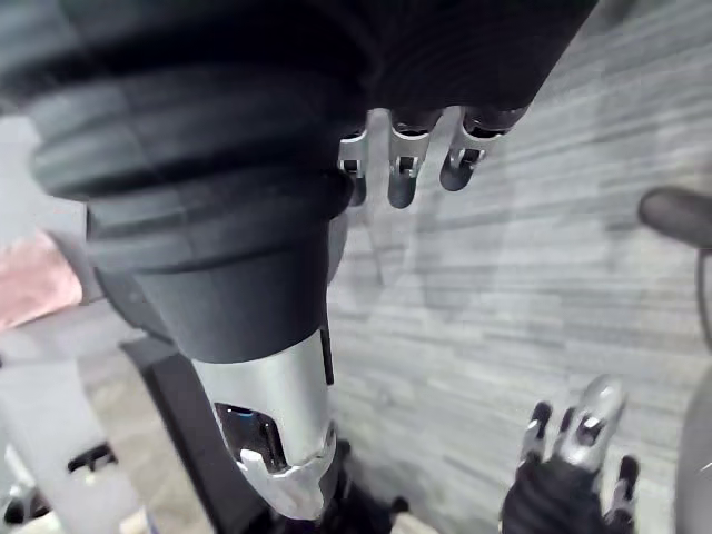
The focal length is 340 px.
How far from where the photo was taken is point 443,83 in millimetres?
82

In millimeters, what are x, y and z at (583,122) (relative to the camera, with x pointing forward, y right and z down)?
(511, 359, -238)

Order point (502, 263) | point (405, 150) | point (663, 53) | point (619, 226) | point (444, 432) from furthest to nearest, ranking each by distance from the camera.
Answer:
point (444, 432) → point (502, 263) → point (619, 226) → point (663, 53) → point (405, 150)

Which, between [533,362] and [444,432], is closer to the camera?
[533,362]

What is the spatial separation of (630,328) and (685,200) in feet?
0.728

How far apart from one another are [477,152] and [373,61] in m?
0.112

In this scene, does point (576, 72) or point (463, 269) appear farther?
point (463, 269)

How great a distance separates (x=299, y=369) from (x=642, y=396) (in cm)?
76.1

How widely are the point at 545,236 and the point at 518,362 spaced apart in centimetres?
28.9

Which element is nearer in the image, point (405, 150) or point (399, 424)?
point (405, 150)

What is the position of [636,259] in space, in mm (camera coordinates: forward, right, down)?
(524, 452, -31)

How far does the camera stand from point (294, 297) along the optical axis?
6.1 centimetres

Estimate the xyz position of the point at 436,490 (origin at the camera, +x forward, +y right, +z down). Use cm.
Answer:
(110.7, 29.5, 69.2)

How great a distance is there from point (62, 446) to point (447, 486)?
1.229m

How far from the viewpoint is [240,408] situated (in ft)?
0.216

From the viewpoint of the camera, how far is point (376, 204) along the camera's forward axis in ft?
2.899

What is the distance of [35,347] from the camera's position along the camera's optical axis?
1.052 metres

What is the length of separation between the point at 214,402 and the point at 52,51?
0.196ft

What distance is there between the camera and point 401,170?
0.551 ft

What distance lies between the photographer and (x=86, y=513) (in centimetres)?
109.0

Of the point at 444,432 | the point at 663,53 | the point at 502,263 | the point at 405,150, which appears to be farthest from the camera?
the point at 444,432

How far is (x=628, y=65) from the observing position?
0.450 metres

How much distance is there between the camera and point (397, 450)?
3.973ft
